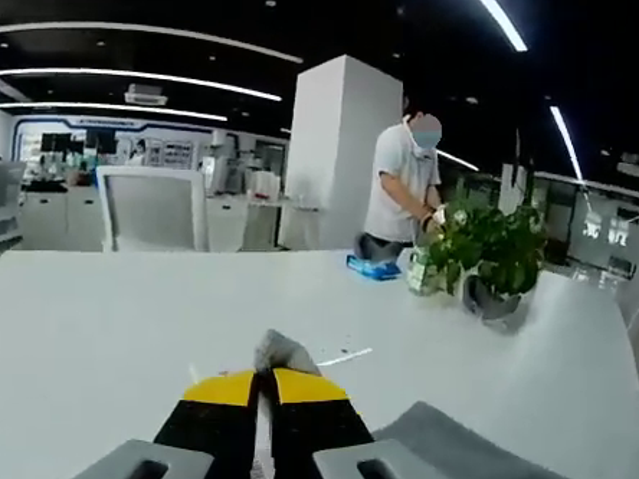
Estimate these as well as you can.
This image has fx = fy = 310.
Question: how far away is the standing person @ (400, 189) from the camera in this shot
[centimetres] Format: JSON
Answer: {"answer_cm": 159.4}

Question: Estimate the distance between the camera and the potted plant @ (482, 259). [centimetres] Format: JSON
Answer: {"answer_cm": 71.8}

Question: Report the point-to-point distance between the potted plant @ (482, 259) and the table @ (42, 356). [centimetres] Format: JSON
Answer: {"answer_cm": 92.6}

